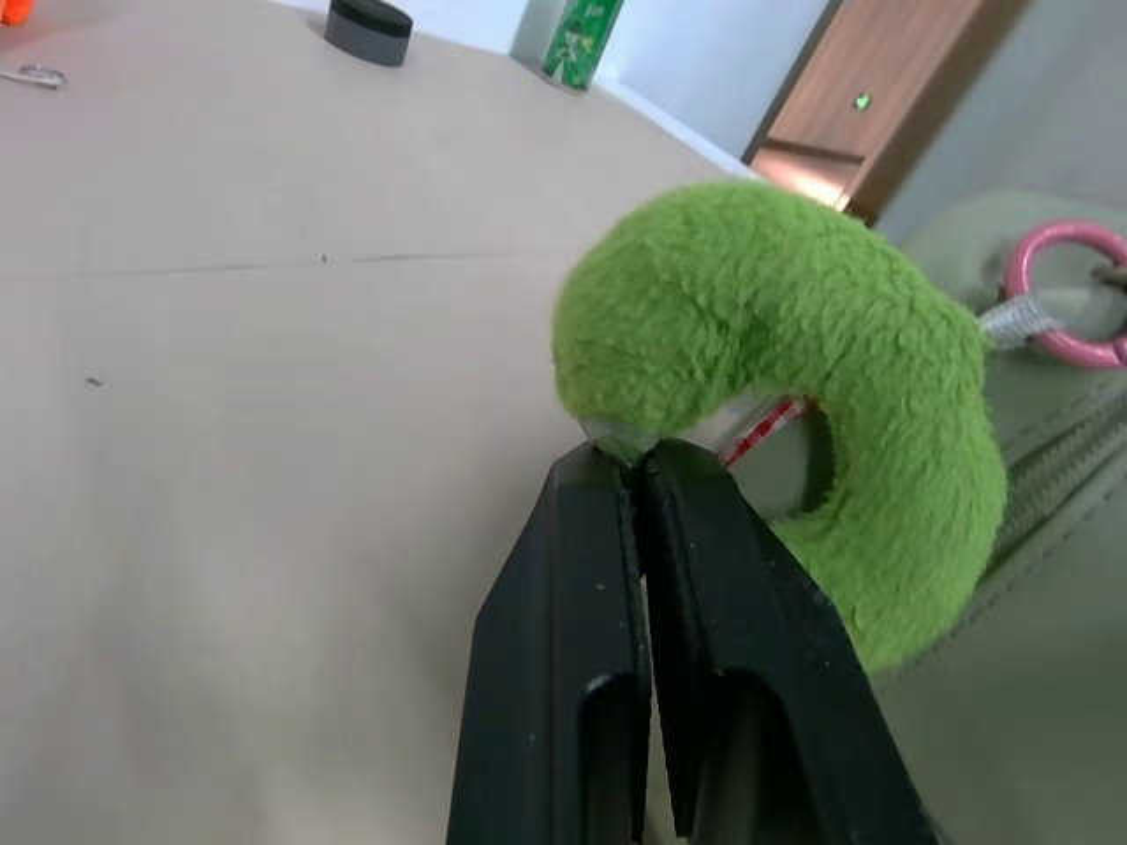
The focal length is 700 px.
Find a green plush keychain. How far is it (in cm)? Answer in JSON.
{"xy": [733, 289], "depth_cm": 8.2}
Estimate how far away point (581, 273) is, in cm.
8.8
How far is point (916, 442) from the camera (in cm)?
8.7
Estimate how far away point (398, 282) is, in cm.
31.0
